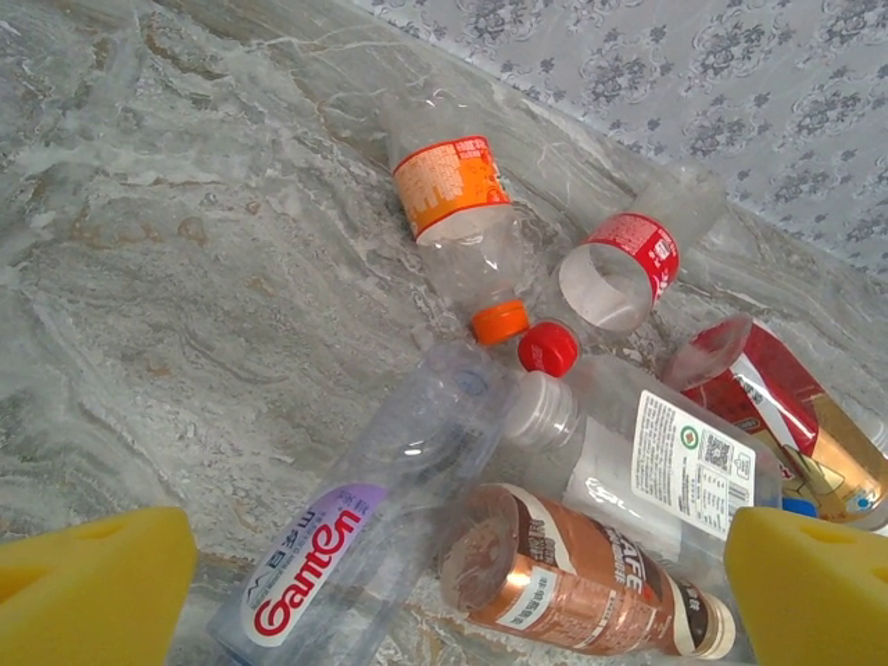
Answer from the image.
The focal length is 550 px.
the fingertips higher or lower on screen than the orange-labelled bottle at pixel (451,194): lower
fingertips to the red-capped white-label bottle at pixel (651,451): 8 inches
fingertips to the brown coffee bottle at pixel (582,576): 6 inches
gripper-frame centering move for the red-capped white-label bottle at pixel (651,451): right 4 inches, down 4 inches
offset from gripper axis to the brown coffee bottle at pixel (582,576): right 2 inches, down 4 inches
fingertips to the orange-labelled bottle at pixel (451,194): 9 inches
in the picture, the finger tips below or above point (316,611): above
